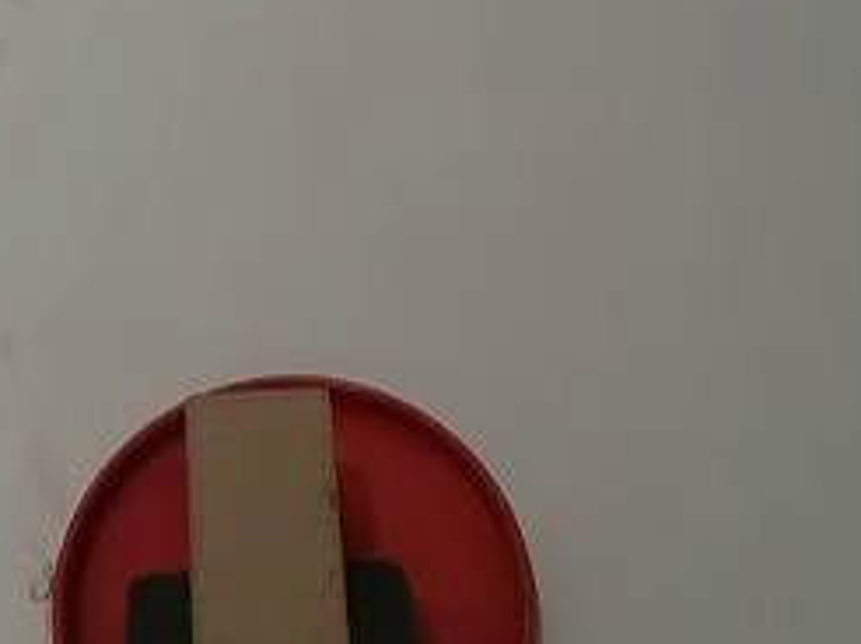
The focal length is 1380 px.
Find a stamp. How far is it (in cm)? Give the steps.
Position in the image: (264, 495)
Edge pixels: (192, 599), (345, 588)
Span in pixels = √((345 - 192)² + (599 - 588)²) = 153 px
Physical span ≈ 1.8 cm
Distance = focal length · physical span / span in pixels = 1380 · 1.8 / 153 = 16.2 cm
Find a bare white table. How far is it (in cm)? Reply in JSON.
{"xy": [792, 57], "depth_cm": 24.1}
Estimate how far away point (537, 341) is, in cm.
21.6
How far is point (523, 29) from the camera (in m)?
0.247
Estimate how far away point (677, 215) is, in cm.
22.7
